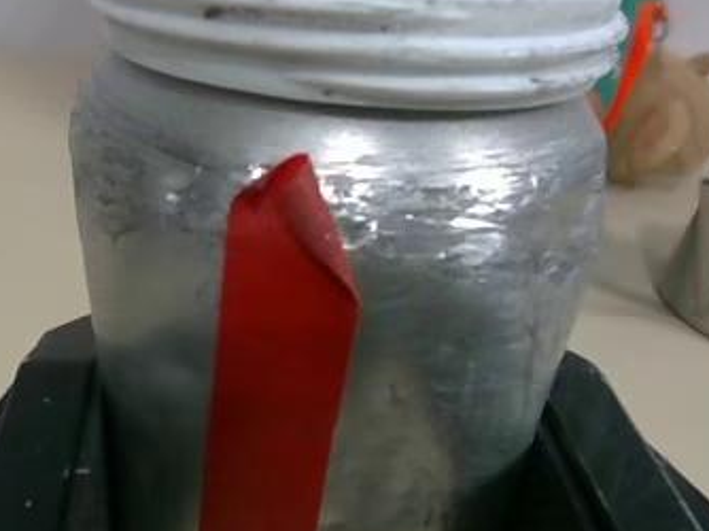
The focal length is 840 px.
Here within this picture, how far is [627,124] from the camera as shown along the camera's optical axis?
0.55 meters

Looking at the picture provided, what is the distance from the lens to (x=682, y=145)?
1.787 feet

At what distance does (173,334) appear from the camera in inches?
2.46

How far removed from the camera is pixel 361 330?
0.198 feet

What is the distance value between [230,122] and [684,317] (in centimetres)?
42.2

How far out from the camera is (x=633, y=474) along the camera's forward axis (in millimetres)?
70

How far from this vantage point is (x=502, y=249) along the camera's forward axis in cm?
6.3

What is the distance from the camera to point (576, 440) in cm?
7.3

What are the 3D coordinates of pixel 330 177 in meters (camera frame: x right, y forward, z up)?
(-0.002, 0.059, 0.006)

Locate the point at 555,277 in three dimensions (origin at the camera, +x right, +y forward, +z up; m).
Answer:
(0.015, 0.067, -0.001)

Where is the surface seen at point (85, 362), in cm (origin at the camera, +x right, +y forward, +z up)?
(-2.4, 7.4, -0.9)

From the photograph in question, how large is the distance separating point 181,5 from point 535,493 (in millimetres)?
49

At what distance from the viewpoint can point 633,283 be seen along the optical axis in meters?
0.46

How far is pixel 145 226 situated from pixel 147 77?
1.1cm

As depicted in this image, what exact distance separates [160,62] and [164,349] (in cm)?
2.2

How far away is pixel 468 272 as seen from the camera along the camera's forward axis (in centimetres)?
6.2
